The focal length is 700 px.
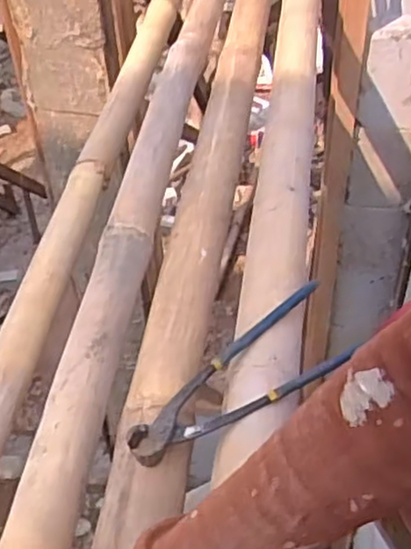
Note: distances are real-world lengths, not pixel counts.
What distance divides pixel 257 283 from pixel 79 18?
31.20 inches

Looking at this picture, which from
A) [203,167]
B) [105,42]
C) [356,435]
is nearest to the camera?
[356,435]

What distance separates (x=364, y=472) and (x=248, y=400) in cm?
20.0

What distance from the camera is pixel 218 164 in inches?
33.39

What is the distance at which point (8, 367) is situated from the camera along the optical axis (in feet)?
2.16

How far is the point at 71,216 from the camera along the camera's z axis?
0.80 meters

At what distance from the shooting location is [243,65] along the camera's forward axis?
1.03 m

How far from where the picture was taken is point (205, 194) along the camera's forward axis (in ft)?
2.65

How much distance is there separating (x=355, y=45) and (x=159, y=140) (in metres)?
0.59

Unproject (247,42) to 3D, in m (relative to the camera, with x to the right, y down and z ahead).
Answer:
(0.065, -0.359, 1.072)

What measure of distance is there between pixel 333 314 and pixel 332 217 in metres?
0.32

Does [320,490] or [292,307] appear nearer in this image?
[320,490]

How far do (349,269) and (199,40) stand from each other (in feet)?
2.70

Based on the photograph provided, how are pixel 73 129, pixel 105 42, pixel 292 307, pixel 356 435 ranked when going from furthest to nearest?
1. pixel 73 129
2. pixel 105 42
3. pixel 292 307
4. pixel 356 435

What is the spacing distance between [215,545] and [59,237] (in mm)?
455

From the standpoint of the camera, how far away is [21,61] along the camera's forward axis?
1.32 m

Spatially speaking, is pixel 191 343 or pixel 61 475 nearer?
pixel 61 475

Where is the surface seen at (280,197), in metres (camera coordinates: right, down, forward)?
(0.082, -0.084, 0.758)

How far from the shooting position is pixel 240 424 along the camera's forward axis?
0.56 m

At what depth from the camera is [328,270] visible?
1685 mm

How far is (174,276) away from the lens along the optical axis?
715mm

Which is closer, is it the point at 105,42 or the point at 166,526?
the point at 166,526

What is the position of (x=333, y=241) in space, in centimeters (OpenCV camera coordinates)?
(29.7, -7.6, 162.1)
